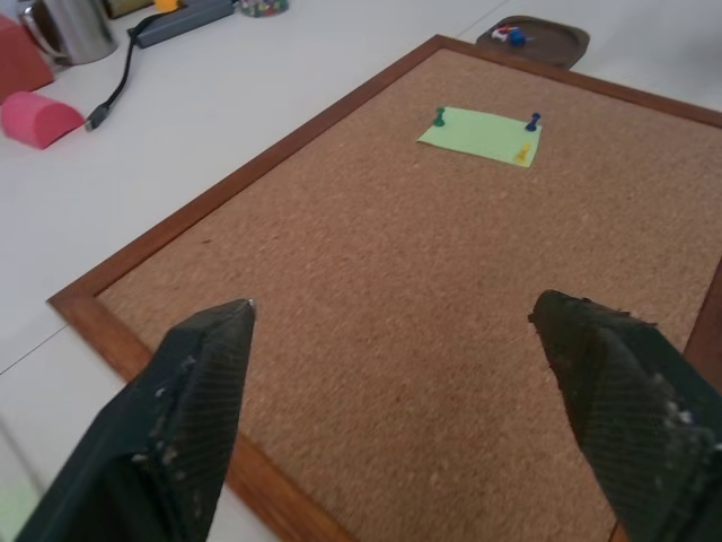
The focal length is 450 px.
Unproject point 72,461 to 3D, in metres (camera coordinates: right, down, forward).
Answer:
(-0.038, 0.025, 0.059)

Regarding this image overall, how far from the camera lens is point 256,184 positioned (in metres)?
0.296

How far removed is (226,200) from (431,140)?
5.83 inches

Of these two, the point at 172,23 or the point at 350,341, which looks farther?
the point at 172,23

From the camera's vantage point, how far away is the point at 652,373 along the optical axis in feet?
0.213

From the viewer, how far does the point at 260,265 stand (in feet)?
0.824

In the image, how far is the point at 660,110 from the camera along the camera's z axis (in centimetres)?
33.1

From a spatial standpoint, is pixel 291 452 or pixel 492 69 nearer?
pixel 291 452

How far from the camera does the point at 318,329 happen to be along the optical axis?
221mm

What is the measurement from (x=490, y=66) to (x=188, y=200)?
277mm

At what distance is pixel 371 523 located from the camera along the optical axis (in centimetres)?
16.6

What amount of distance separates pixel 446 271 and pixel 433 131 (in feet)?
0.435

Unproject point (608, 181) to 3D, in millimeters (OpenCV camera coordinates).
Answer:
(158, -59, 282)

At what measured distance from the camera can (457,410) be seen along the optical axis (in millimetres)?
191

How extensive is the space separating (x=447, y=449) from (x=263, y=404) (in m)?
0.081

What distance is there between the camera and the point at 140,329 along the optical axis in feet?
0.747

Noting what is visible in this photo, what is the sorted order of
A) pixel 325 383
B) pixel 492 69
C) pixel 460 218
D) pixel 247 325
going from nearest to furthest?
pixel 247 325, pixel 325 383, pixel 460 218, pixel 492 69

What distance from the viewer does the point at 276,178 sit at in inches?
11.74

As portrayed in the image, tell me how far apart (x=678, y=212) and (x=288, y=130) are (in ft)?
0.888

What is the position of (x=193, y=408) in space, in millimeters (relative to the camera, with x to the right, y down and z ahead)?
(-25, 20, 66)

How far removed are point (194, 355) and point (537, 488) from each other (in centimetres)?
15.5

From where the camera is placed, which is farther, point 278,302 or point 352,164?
point 352,164

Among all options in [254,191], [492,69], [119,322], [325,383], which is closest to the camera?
[325,383]
